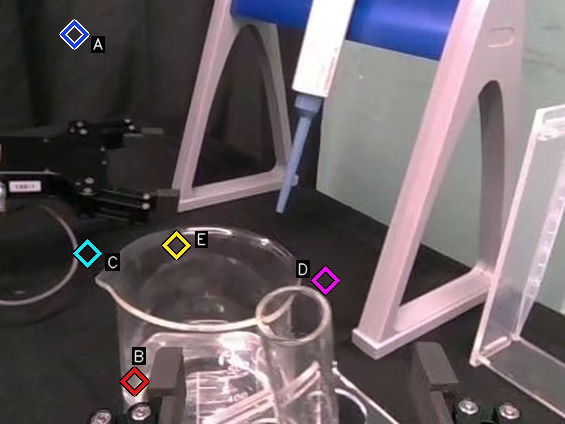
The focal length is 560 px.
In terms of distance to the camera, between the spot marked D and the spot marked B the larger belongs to the spot marked D.
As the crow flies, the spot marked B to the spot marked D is 27 centimeters.
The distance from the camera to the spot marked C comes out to 50 centimeters.
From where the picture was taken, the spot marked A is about 79 centimeters away.
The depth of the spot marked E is 31 centimeters.
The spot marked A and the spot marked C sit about 43 centimeters from each other.
